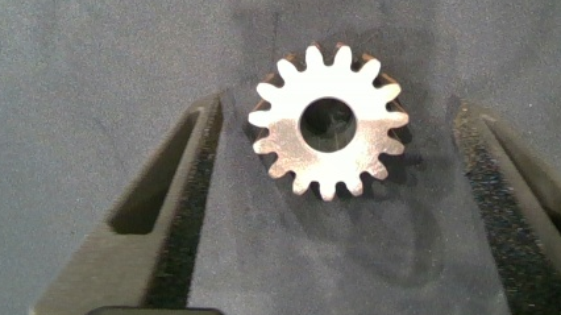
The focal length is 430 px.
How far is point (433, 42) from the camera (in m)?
0.131
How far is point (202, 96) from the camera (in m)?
0.138
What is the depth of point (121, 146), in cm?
14.3
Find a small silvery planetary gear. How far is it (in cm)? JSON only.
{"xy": [327, 116], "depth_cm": 12.9}
